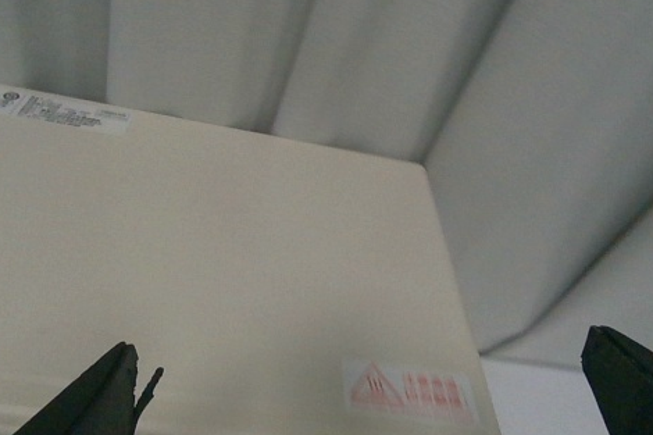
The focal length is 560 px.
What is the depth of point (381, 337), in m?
0.238
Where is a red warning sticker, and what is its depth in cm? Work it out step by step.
Pixel: (411, 388)
Edges: (343, 383), (476, 406)
Span in the image = √((476 - 343)² + (406 - 383)²) = 135 px
Real span ≈ 5.5 cm
Distance = focal length · real span / span in the image = 560 · 5.5 / 135 = 22.8 cm
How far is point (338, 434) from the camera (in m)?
0.198
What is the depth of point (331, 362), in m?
0.221
